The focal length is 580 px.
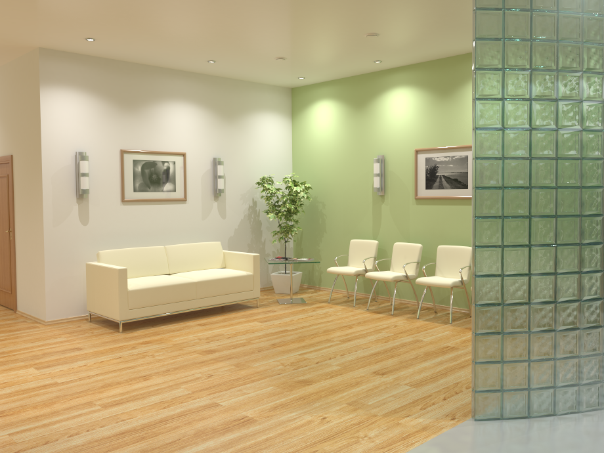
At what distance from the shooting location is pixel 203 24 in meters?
6.08

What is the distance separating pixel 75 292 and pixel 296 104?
462 cm

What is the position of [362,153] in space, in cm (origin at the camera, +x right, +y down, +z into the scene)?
(91, -110, 873)

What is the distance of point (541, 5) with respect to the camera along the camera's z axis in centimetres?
390

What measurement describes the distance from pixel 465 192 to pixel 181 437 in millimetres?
5028

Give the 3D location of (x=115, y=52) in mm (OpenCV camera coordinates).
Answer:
(-2325, -2170, 7276)

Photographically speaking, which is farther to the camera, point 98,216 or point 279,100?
point 279,100

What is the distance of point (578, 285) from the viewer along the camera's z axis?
4.07 m

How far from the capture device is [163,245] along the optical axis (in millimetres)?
8231

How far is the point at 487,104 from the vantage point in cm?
389

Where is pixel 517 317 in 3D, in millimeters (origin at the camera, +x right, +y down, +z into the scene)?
(1480, 625, 3994)

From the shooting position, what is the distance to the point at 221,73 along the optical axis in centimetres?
854

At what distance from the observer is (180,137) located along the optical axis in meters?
8.36

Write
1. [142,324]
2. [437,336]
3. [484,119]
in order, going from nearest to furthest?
[484,119] < [437,336] < [142,324]

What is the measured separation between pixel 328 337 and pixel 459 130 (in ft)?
10.6

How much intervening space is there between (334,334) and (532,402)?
2764 millimetres

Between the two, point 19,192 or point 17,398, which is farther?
point 19,192

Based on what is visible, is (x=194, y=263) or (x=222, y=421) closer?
(x=222, y=421)

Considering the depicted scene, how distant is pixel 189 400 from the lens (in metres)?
4.49

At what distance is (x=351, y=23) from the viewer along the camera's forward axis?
6.08 metres

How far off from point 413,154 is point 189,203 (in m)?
3.29

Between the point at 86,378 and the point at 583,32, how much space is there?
4753mm

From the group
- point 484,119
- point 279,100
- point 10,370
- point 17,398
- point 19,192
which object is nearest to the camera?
point 484,119
